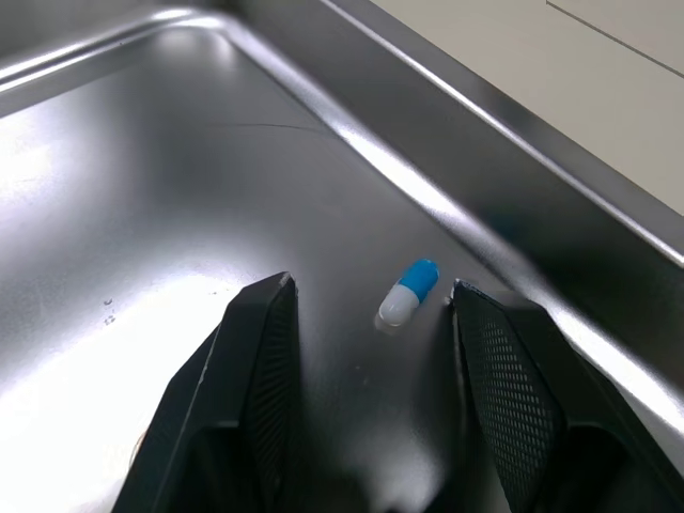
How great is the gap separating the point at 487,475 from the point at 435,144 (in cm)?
8.1

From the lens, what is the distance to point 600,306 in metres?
0.097

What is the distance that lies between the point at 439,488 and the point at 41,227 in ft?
0.385

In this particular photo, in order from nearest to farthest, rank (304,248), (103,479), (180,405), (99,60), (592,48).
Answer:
(180,405)
(103,479)
(304,248)
(99,60)
(592,48)

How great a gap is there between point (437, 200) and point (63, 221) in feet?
0.336

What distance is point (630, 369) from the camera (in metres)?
0.096

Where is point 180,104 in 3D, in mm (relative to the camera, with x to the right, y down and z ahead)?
(-54, -51, 136)

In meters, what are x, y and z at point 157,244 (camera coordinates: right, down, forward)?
(-0.049, -0.004, 0.110)

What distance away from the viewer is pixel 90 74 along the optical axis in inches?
5.49

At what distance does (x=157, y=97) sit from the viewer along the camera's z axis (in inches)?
5.38

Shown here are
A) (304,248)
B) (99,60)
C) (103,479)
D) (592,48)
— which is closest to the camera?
(103,479)

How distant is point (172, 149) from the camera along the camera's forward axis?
126mm

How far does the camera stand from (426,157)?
0.116 metres

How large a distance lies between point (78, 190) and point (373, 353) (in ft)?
0.307

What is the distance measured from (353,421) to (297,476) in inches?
0.62

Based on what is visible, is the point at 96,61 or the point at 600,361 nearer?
the point at 600,361

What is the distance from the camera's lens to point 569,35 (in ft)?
0.568

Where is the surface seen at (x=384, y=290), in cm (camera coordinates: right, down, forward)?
(1.0, 0.8, 10.7)

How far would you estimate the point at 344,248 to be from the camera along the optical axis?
0.112 m

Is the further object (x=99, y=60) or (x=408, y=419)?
(x=99, y=60)

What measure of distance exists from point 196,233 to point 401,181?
0.197ft

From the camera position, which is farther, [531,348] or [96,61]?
[96,61]

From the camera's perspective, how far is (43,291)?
0.331ft
